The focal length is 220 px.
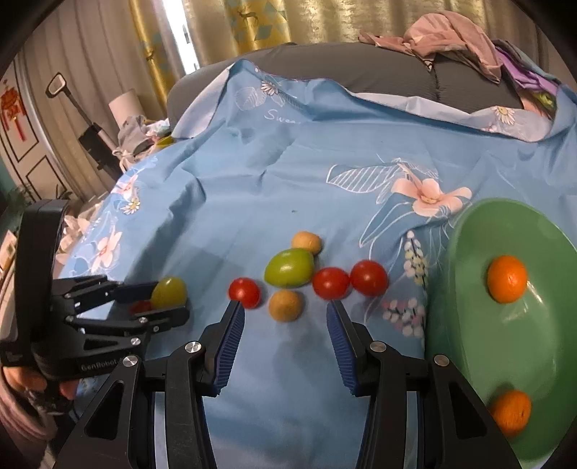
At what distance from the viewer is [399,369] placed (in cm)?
6.1

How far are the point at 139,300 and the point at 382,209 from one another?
0.895 ft

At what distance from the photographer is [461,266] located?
14.8 centimetres

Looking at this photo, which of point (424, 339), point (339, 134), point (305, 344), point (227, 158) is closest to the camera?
point (424, 339)

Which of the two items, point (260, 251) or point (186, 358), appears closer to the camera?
point (186, 358)

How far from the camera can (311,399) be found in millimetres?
129

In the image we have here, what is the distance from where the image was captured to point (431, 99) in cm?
35.0

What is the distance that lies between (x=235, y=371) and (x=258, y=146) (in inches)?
12.12

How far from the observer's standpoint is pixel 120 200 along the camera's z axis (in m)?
0.366

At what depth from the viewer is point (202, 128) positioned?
1.737 feet

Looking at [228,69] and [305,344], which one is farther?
[228,69]

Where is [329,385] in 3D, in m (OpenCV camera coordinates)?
(0.030, 0.098, 0.134)

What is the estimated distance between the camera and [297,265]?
0.181 meters

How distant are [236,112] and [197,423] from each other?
0.552 metres

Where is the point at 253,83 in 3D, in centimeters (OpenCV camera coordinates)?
(-8.3, -40.2, 43.3)

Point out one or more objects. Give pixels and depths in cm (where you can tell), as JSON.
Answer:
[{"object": "grey sofa", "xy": [361, 69], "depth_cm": 36.5}, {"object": "green fruit", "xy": [289, 273], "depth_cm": 18.1}, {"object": "green bowl", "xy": [505, 343]}]

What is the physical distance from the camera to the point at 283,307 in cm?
16.7

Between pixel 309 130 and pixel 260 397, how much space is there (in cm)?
44.8
